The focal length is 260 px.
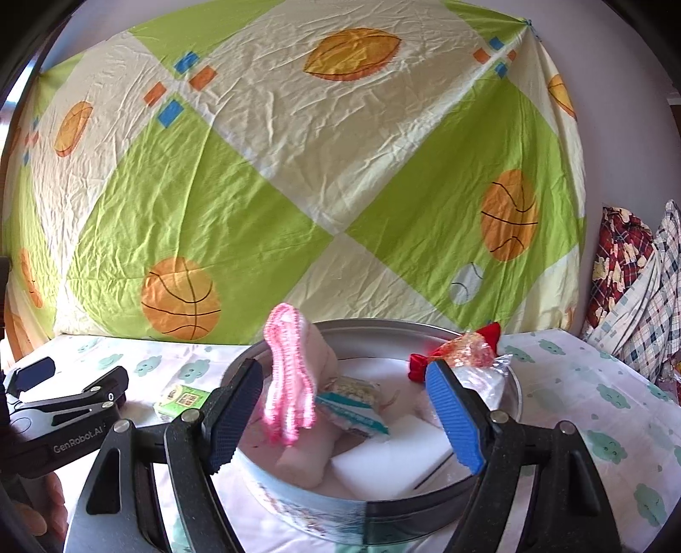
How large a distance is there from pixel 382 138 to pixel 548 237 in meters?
0.358

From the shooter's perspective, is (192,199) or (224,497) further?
(192,199)

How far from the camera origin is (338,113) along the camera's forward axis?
29.4cm

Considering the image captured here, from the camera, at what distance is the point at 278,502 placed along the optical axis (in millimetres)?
116

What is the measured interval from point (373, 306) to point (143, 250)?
37.4cm

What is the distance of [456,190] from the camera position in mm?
361

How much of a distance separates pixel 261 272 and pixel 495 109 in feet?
1.576

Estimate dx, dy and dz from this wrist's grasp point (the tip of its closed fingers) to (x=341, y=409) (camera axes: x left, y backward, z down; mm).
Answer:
(3, -46, 47)

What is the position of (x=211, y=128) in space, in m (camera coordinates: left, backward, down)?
(0.184, -0.276, -0.229)

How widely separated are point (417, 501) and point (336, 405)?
94mm

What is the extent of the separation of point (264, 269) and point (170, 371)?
211 mm

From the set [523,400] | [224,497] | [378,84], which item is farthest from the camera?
[378,84]

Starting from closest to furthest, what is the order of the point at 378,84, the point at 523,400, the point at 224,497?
1. the point at 224,497
2. the point at 523,400
3. the point at 378,84

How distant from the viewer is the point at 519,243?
385 mm

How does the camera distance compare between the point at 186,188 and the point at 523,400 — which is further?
the point at 186,188

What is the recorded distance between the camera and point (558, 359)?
12.42 inches

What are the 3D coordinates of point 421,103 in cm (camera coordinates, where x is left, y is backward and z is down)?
(-11.7, -30.3, -28.5)

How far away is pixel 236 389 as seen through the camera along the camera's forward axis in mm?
89

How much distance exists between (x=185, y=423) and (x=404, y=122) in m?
0.402

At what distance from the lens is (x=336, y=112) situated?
29.4cm

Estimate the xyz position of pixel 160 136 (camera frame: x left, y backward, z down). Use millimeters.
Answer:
(273, -265, -234)

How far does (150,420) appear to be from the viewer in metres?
0.206

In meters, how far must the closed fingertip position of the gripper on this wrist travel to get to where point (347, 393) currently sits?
0.070

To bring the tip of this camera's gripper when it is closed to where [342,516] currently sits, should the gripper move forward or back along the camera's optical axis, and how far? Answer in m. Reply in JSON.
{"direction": "back", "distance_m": 0.031}

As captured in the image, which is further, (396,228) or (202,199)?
(396,228)

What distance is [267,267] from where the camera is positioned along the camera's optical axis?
35.3 centimetres

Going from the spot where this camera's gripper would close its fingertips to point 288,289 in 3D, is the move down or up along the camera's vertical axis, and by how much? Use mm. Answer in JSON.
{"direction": "up", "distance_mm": 41}
